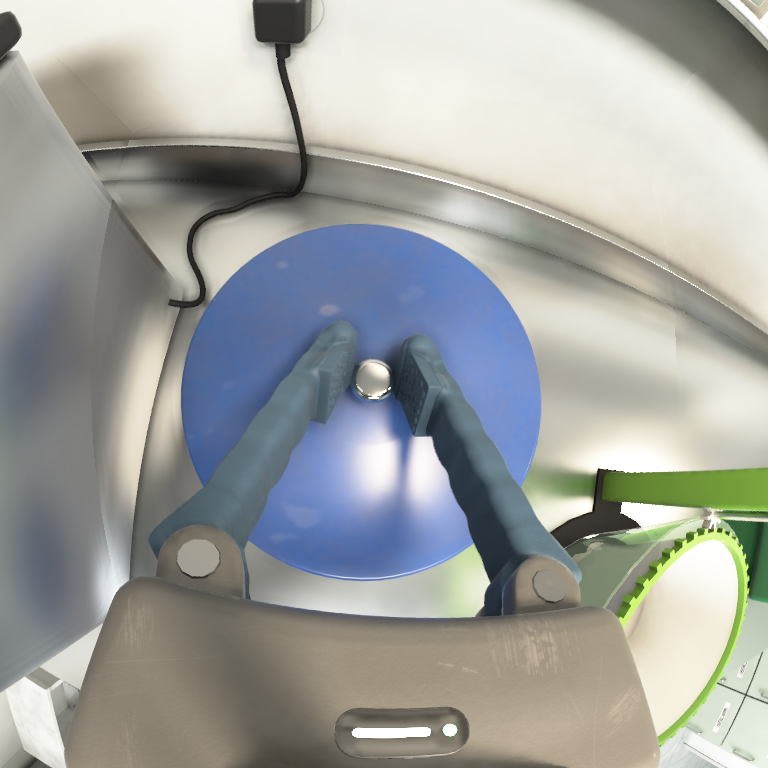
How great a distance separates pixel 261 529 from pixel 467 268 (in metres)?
0.18

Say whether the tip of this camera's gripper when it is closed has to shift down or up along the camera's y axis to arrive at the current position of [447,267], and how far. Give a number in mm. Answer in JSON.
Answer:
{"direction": "up", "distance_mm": 56}

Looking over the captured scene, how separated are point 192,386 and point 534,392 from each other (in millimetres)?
186

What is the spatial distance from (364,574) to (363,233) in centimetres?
18.6

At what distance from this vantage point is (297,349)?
0.18 meters

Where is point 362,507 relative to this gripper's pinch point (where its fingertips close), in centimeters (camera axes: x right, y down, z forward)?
(-0.7, 7.2, -0.2)

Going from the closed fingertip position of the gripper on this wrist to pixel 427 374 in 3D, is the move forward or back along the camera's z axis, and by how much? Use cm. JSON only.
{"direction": "back", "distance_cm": 3.0}

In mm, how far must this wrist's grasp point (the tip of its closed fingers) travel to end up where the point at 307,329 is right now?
41

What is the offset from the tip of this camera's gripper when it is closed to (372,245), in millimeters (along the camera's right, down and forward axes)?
(-3, -68, 28)

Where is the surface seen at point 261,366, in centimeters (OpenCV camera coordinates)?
(-6.2, -0.9, 18.1)

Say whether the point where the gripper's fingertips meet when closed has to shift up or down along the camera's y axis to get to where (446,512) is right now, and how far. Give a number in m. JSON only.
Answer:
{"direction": "down", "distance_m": 0.077}

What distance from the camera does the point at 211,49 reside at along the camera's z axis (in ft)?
0.60

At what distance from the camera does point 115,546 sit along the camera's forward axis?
228 millimetres

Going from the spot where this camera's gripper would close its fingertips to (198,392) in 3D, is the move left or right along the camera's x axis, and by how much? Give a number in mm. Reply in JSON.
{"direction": "left", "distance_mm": 91}

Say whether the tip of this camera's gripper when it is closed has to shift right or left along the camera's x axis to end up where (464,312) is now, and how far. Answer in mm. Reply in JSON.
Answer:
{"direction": "right", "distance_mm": 49}

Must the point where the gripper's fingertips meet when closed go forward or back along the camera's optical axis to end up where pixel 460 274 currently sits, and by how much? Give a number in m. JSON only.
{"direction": "forward", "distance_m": 0.032}

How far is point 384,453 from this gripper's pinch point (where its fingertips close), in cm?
4.6

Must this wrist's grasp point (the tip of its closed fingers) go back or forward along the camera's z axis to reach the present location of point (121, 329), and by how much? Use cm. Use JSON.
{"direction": "forward", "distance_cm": 3.8}

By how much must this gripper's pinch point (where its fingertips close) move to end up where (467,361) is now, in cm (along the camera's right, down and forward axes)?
(4.9, 0.0, 2.1)

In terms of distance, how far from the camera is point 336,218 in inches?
13.63
